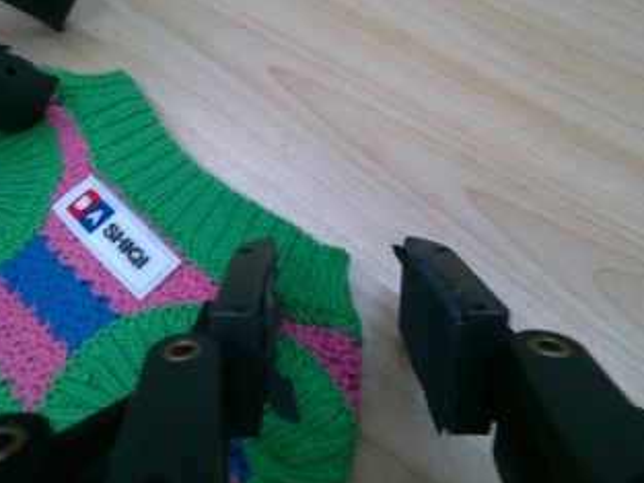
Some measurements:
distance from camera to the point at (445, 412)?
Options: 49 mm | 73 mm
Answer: 73 mm
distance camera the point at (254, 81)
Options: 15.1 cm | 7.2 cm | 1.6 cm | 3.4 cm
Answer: 15.1 cm
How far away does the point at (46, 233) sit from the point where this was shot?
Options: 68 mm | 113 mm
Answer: 113 mm
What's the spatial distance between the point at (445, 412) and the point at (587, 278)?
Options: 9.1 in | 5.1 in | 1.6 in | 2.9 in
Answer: 2.9 in
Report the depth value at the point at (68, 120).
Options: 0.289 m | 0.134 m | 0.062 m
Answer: 0.134 m
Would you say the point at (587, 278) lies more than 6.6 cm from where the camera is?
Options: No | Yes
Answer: Yes
